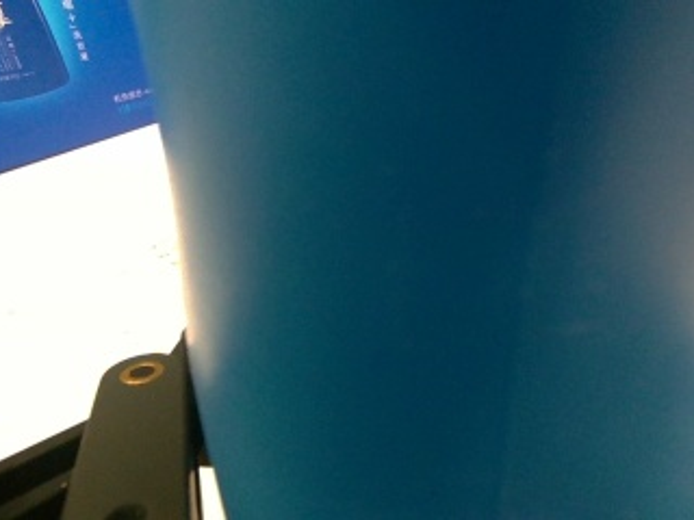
Q: Give the depth of point (x=152, y=423) relative to the camera. Give it in m.
A: The camera is 0.073 meters from point (x=152, y=423).
Q: How far does the camera sit from point (x=46, y=466), in m?
A: Looks like 0.075 meters.
Q: Along the viewing direction, how far away is point (x=100, y=278), in m?
A: The camera is 0.215 meters from point (x=100, y=278).
Q: Report the depth difference of point (x=44, y=72) with respect to point (x=131, y=196). Give it in m.
A: Point (x=44, y=72) sits 0.049 meters further back.
Q: how far is point (x=397, y=477) from point (x=100, y=278) in real life
Give it in m.
A: It's about 0.200 meters.
Q: What's the depth of point (x=79, y=161) in this frame, in m?
A: It's 0.351 meters away.
